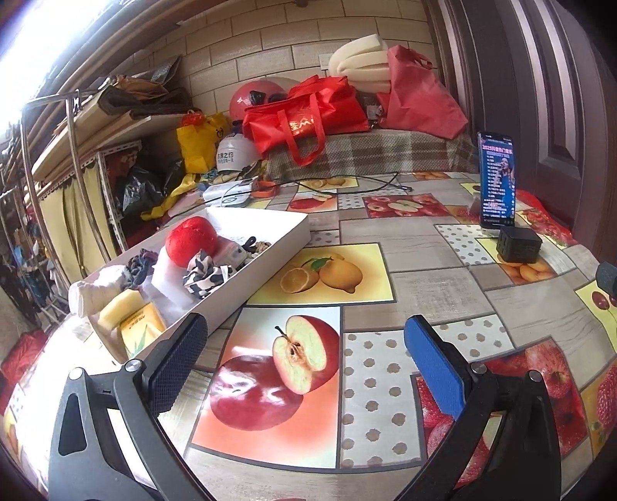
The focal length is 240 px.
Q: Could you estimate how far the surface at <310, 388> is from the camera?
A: 15.6 cm
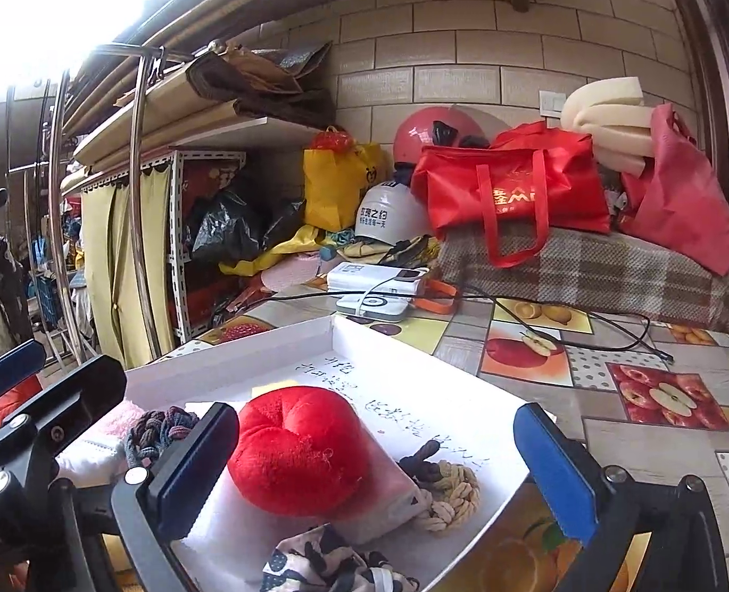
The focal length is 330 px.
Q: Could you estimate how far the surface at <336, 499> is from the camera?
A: 11.1 cm
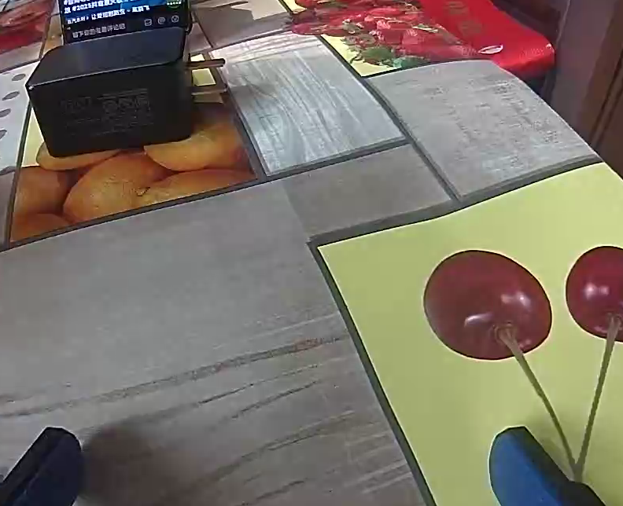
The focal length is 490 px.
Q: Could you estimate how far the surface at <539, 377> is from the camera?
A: 11.8 cm
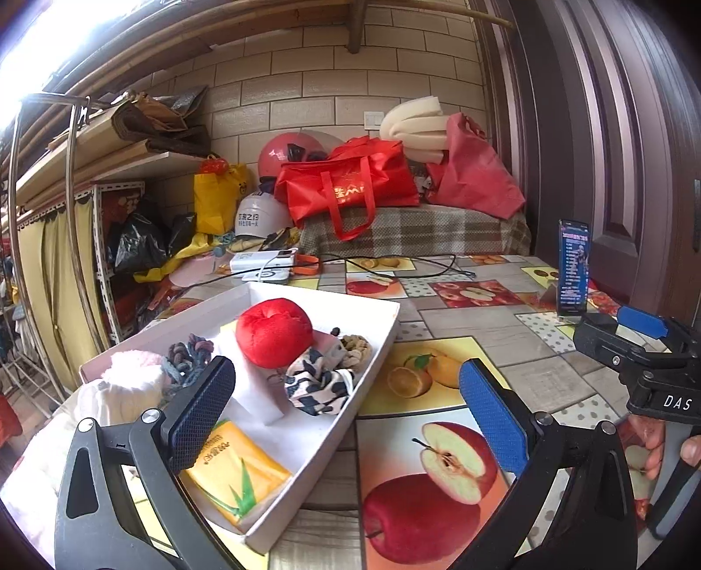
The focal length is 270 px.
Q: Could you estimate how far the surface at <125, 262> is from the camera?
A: 71.6 cm
